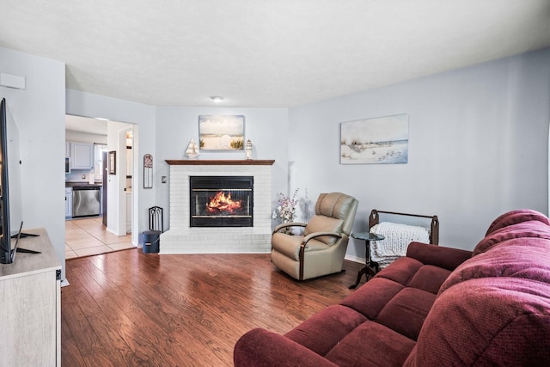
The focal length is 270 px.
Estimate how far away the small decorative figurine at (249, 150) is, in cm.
470.7
